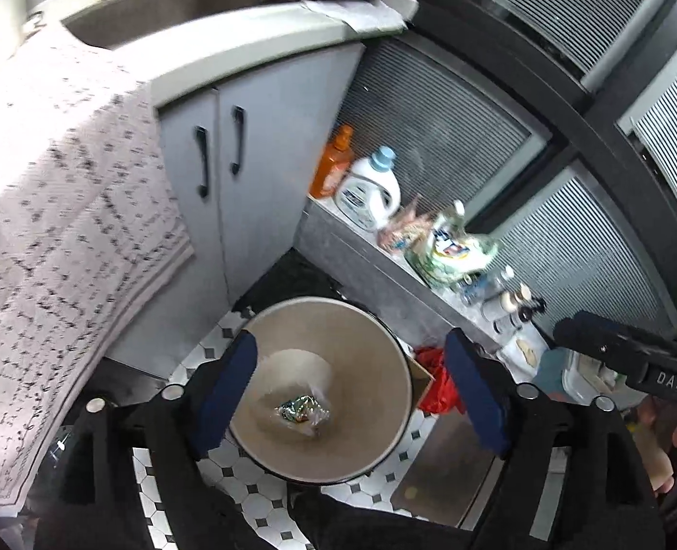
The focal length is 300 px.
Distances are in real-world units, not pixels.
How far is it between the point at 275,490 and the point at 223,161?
3.244ft

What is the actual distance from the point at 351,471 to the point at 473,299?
684mm

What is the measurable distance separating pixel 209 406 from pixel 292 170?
602mm

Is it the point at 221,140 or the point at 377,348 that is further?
the point at 377,348

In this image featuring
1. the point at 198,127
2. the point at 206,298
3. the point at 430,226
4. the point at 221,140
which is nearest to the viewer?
the point at 198,127

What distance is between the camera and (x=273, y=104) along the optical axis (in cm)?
37.2

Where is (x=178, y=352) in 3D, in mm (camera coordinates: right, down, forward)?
(-460, 228, 745)

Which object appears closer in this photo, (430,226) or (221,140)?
(221,140)

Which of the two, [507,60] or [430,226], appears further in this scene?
[430,226]

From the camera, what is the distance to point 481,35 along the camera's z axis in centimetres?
38.4

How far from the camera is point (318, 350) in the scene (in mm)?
542

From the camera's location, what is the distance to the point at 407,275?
0.867 metres

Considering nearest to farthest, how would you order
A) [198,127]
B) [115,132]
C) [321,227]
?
[115,132] → [198,127] → [321,227]

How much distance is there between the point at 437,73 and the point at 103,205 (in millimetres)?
658

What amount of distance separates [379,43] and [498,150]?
378 mm

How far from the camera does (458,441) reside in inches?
39.95

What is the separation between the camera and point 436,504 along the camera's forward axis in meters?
0.879

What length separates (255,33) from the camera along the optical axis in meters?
0.237

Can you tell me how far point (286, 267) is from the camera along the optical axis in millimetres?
1080

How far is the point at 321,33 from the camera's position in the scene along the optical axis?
0.301 meters

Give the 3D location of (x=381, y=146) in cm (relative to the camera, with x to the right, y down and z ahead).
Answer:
(10.7, -31.8, 68.2)

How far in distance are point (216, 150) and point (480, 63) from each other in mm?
522

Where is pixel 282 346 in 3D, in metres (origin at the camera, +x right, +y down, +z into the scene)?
(-0.101, 0.127, 0.513)
